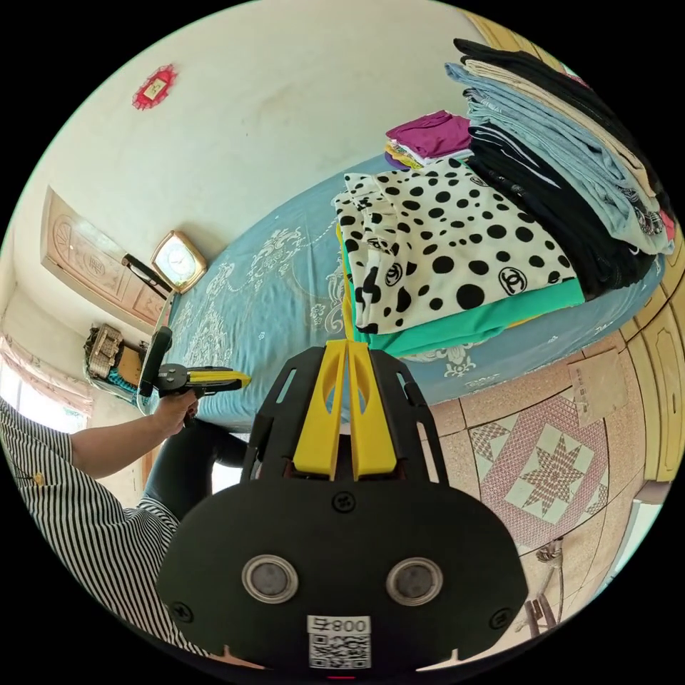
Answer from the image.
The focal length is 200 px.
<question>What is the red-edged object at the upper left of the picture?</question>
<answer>A small wall decoration</answer>
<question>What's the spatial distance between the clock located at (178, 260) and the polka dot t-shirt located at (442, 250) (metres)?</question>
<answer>about 1.657 m</answer>
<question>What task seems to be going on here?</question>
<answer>Folding and stacking clothes</answer>
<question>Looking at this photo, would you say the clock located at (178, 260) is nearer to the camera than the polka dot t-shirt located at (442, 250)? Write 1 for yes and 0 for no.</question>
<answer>0</answer>
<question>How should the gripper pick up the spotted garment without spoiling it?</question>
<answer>Support it from underneath and keep it level so it stays folded.</answer>
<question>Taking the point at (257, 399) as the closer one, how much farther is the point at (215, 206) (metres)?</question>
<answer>about 0.424 m</answer>
